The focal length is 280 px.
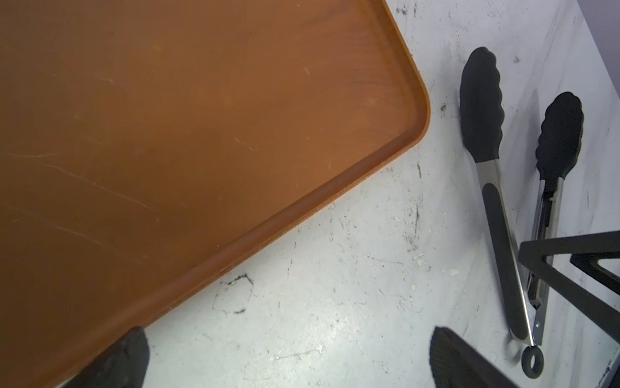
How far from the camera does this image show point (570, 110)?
290mm

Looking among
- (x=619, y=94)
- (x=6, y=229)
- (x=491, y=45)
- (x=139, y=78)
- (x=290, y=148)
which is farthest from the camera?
(x=619, y=94)

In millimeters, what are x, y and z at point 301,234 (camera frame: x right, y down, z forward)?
(-7, 24, 182)

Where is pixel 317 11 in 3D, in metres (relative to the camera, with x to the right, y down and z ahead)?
(0.005, -0.126, 0.204)

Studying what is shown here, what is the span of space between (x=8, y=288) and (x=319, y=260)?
154 mm

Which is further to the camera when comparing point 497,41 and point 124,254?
point 497,41

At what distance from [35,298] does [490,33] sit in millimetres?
412

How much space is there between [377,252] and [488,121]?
0.143 meters

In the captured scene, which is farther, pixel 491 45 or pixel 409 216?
pixel 491 45

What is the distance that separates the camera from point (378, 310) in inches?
7.90

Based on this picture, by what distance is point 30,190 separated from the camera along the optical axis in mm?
122

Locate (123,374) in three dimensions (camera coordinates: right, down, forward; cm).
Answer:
(-5.4, 4.8, 7.9)

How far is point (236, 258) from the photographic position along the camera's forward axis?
0.521 feet

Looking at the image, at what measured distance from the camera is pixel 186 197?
0.151 m

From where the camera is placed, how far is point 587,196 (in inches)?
13.35

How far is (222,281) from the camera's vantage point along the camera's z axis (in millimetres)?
158

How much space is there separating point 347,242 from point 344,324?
1.93 inches

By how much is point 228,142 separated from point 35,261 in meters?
0.105

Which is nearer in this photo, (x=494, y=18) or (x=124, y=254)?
(x=124, y=254)

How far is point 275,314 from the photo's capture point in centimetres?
16.9

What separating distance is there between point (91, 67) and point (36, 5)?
36 mm

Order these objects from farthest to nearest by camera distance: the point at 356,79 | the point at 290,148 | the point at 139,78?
the point at 356,79 > the point at 290,148 > the point at 139,78

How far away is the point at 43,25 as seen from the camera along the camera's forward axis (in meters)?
0.129
